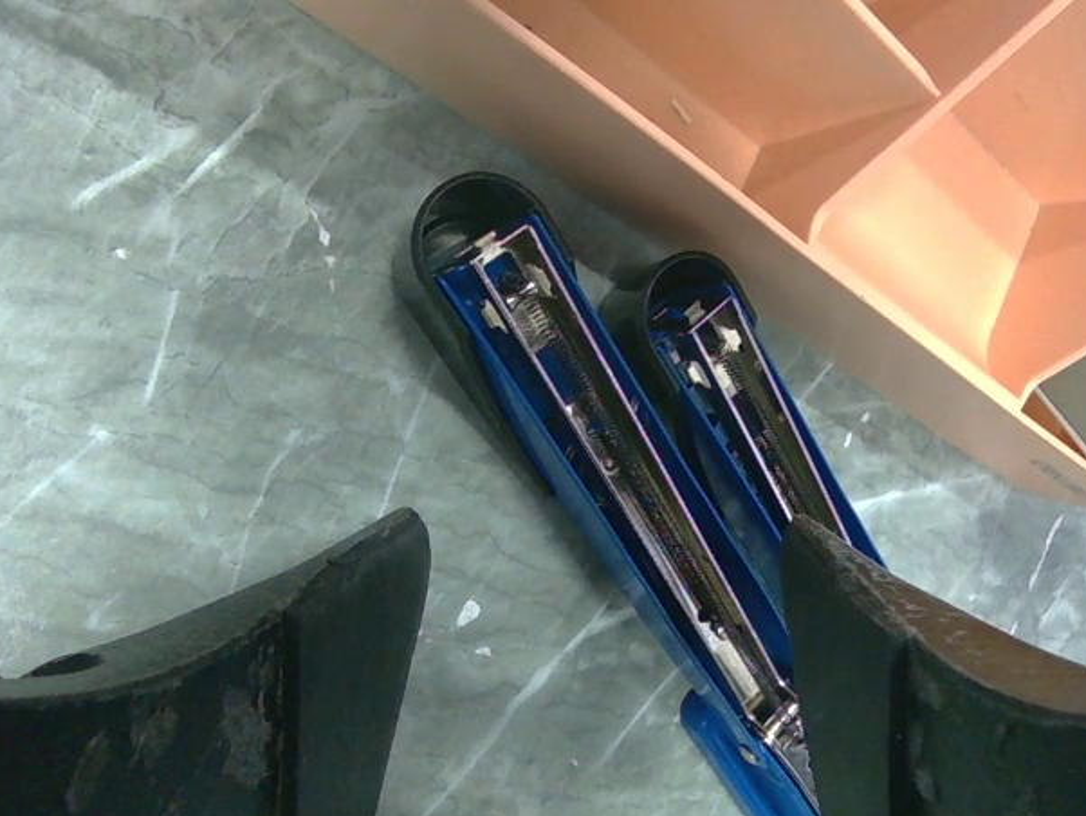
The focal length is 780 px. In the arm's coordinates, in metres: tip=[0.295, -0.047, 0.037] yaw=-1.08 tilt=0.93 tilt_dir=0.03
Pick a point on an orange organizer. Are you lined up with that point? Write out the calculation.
Orange organizer: at (976, 176)
Going straight down, the gripper lands at: (566, 515)
Gap right in the picture ≈ 0.107 m
Gap up in the picture ≈ 0.080 m
Picture right, in the arm's axes = (cos(yaw), sin(yaw)) = (cos(-1.08), sin(-1.08)) = (0.471, -0.882)
Picture up, in the arm's axes = (-sin(yaw), cos(yaw)) = (0.882, 0.471)
Move = gap right · picture right + gap up · picture up = 0.107 · (0.471, -0.882) + 0.080 · (0.882, 0.471) = (0.121, -0.057) m
Target = tip + move = (0.295, -0.047) + (0.121, -0.057) = (0.416, -0.104) m
Length of the move = √(0.121² + (-0.057)²) = 0.134 m
Lined up (within 0.02 m)? 0.134 ≥ 0.02, so no
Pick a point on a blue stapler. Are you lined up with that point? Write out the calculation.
Blue stapler: at (498, 306)
Going straight down, the gripper lands at: (566, 515)
Gap right in the picture ≈ -0.020 m
Gap up in the picture ≈ 0.041 m
Picture right, in the arm's axes = (cos(yaw), sin(yaw)) = (cos(-1.08), sin(-1.08)) = (0.471, -0.882)
Picture up, in the arm's axes = (-sin(yaw), cos(yaw)) = (0.882, 0.471)
Move = gap right · picture right + gap up · picture up = -0.020 · (0.471, -0.882) + 0.041 · (0.882, 0.471) = (0.027, 0.037) m
Target = tip + move = (0.295, -0.047) + (0.027, 0.037) = (0.322, -0.010) m
Length of the move = √(0.027² + 0.037²) = 0.046 m
Lined up (within 0.02 m)? 0.046 ≥ 0.02, so no
